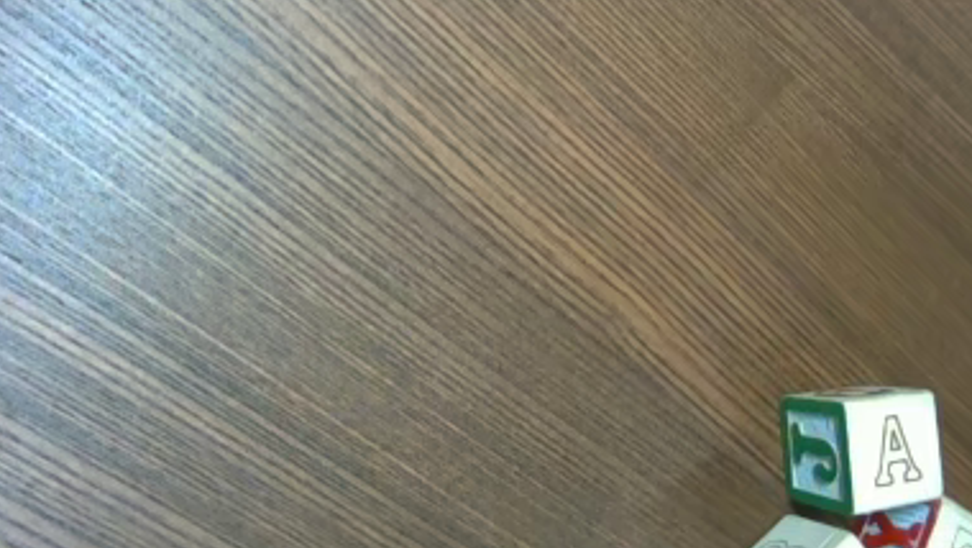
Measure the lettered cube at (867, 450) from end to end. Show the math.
Actual size ≈ 4.1 cm
Edge pixels: (787, 457), (940, 444)
Size in the image = sqrt((940 - 787)^2 + (457 - 444)^2) = 154 px
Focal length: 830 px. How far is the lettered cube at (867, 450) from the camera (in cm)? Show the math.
Distance from the camera = focal length * actual size / size in the image = 830 * 4.1 / 154 = 22.1 cm
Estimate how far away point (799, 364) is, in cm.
24.5
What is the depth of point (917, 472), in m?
0.221
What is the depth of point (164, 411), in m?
0.186
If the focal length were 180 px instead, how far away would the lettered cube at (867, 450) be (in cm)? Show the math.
Distance from the camera = focal length * actual size / size in the image = 180 * 4.1 / 154 = 4.8 cm
